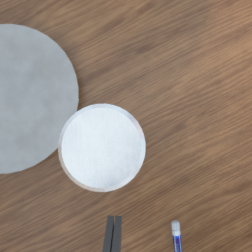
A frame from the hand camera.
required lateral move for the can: left
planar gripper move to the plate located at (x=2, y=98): left: 15.6 centimeters, up: 2.8 centimeters
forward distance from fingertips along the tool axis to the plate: 19.2 centimeters
